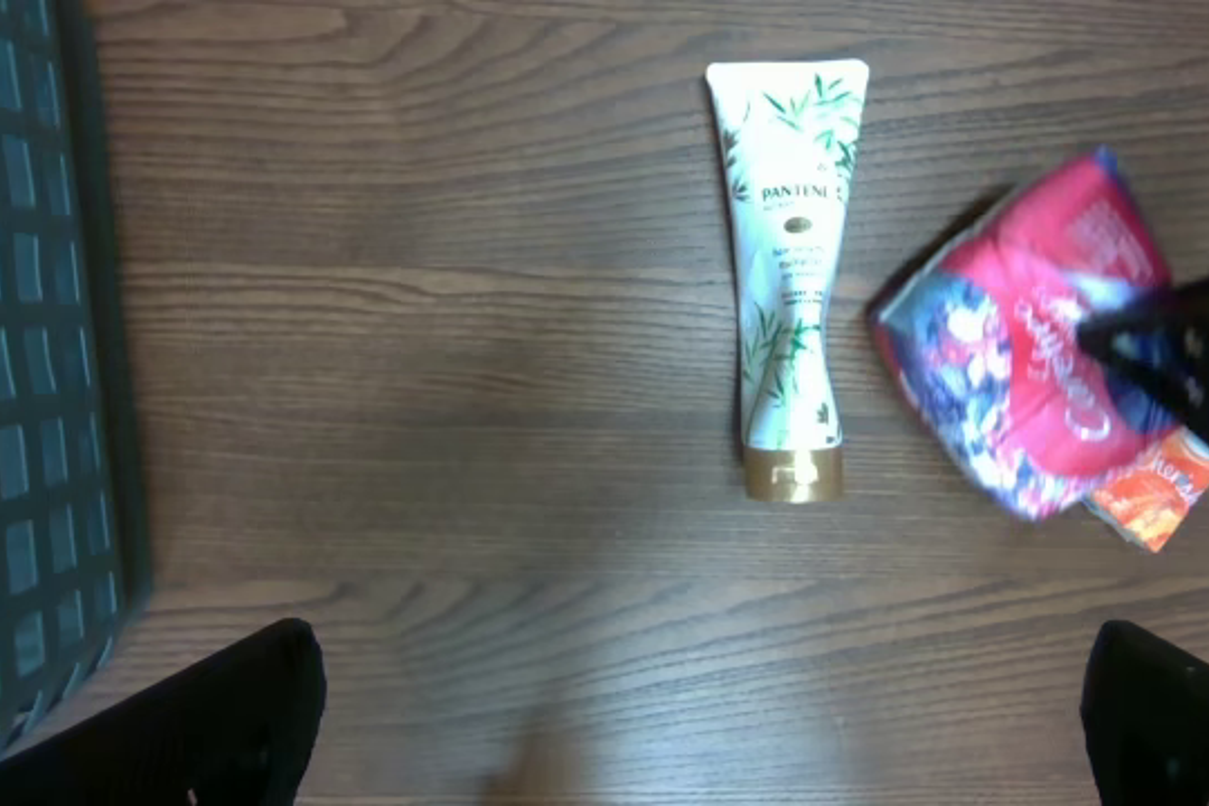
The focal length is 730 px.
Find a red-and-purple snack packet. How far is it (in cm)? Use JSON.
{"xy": [1042, 424], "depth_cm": 32.8}
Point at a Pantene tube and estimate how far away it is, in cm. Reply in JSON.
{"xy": [789, 104], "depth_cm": 34.4}
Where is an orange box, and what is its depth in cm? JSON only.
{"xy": [1147, 500], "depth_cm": 36.0}
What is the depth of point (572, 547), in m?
0.385
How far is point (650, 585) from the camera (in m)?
0.390
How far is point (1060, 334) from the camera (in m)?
0.322
